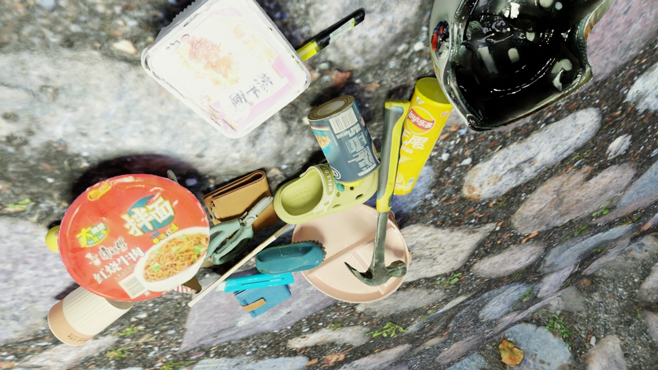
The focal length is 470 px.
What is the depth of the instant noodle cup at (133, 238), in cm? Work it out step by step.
Edges: (57, 237), (209, 237)
Real span across the view ~ 21.5 cm
Apparent span = 209 - 57 = 152 px
Depth = focal length * real span / apparent span = 470 * 21.5 / 152 = 66.5 cm
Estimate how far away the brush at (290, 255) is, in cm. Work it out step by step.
Edges: (255, 263), (325, 252)
Real span across the view ~ 13.4 cm
Apparent span = sqrt((325 - 255)**2 + (263 - 252)**2) = 71 px
Depth = focal length * real span / apparent span = 470 * 13.4 / 71 = 88.7 cm
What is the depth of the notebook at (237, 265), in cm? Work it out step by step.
Edges: (188, 305), (290, 224)
Real span across the view ~ 23.7 cm
Apparent span = sqrt((290 - 188)**2 + (305 - 224)**2) = 130 px
Depth = focal length * real span / apparent span = 470 * 23.7 / 130 = 85.7 cm
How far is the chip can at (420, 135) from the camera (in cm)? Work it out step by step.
Edges: (435, 77), (396, 194)
Real span across the view ~ 21.1 cm
Apparent span = sqrt((435 - 396)**2 + (194 - 77)**2) = 123 px
Depth = focal length * real span / apparent span = 470 * 21.1 / 123 = 80.6 cm
